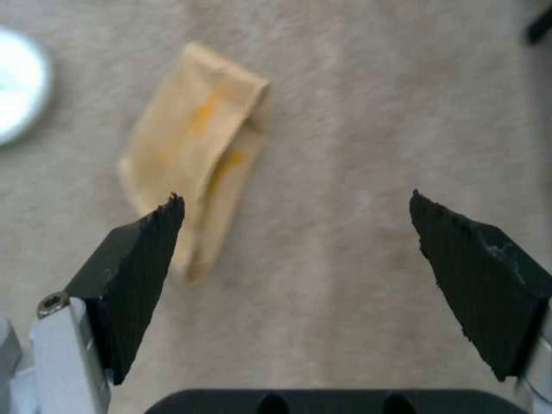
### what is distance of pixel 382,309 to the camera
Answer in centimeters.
Approximately 33.1cm

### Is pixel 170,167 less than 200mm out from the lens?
No

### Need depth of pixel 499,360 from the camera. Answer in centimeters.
Approximately 8.1cm

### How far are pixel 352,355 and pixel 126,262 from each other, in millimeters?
Approximately 292mm

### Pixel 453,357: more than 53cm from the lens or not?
No

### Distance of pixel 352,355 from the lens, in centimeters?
Approximately 31.5cm

